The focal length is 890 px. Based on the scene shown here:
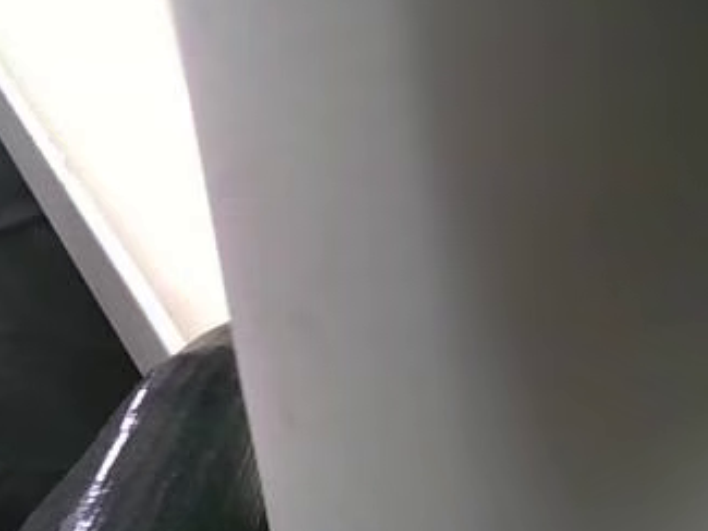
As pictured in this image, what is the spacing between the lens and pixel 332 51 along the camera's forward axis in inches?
1.91

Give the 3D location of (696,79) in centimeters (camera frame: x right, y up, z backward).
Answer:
(1.7, 0.9, -4.3)

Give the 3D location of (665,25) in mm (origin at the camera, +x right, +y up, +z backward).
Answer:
(15, 12, -41)

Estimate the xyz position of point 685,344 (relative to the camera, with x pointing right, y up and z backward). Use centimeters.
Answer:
(2.0, -0.5, -5.1)

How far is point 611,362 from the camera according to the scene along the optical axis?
0.052 metres

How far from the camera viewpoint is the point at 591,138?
0.045 m

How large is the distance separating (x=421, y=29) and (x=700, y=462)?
0.033 meters

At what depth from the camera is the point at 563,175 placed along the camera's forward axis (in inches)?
1.82

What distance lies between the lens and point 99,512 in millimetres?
60

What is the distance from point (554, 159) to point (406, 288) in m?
0.013

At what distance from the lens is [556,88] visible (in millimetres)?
44

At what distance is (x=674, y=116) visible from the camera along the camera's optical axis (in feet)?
0.143

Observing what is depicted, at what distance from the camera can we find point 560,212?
0.156ft

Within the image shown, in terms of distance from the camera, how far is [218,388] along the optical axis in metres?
0.069
